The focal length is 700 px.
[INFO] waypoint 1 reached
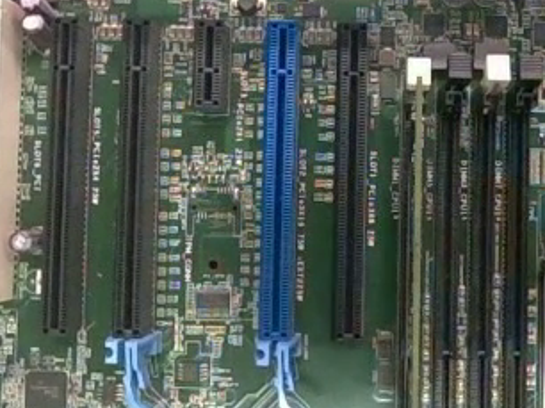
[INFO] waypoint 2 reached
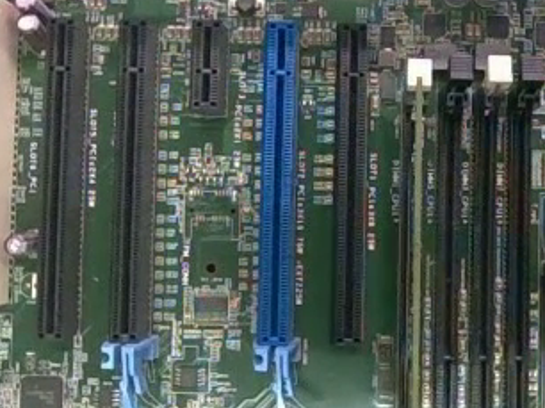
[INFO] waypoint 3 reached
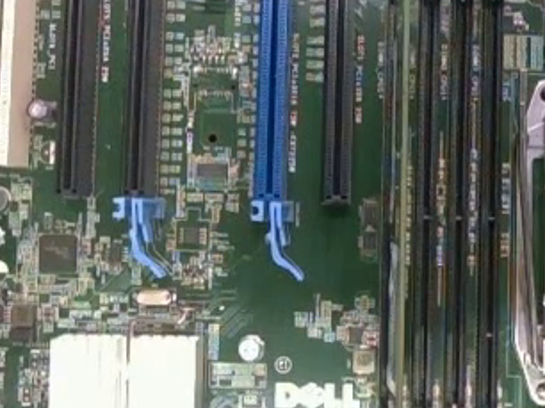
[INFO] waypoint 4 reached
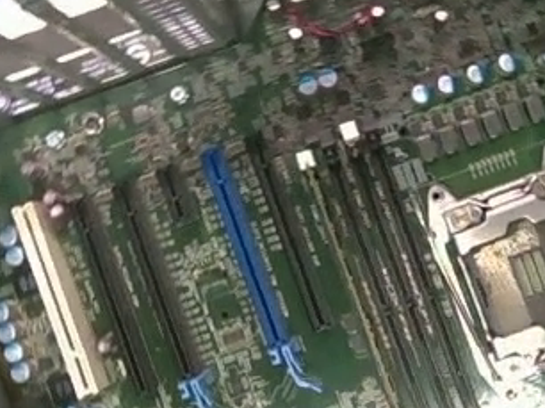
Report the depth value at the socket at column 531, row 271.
302 mm.

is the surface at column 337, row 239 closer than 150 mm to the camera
No.

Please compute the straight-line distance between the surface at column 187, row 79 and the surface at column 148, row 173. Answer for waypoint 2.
30 mm.

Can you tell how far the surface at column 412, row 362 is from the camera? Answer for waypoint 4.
308 mm.

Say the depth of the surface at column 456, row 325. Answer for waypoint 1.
200 mm.

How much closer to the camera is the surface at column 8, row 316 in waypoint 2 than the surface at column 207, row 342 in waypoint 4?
106 mm.

